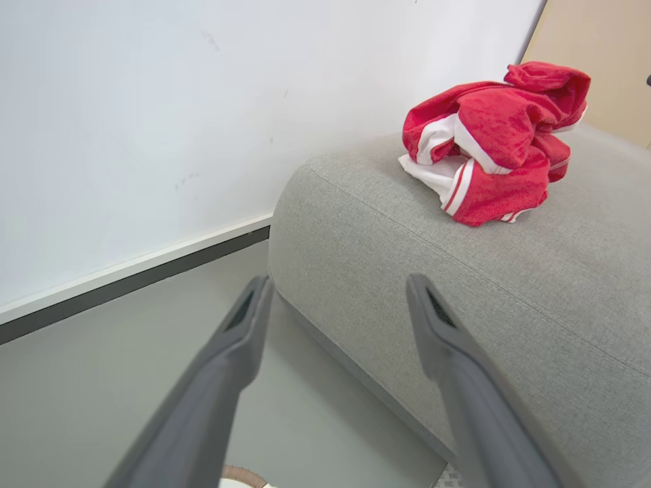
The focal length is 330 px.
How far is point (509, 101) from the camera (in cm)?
34.2
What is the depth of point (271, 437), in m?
0.489
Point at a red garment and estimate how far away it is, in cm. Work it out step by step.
Location: (477, 131)
Endpoints: (419, 178), (580, 117)
Apparent span = sqrt((580 - 419)^2 + (178 - 117)^2) = 172 px
Actual span ≈ 19.3 cm
Depth = focal length * actual span / apparent span = 330 * 19.3 / 172 = 37.0 cm
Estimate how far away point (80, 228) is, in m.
0.524
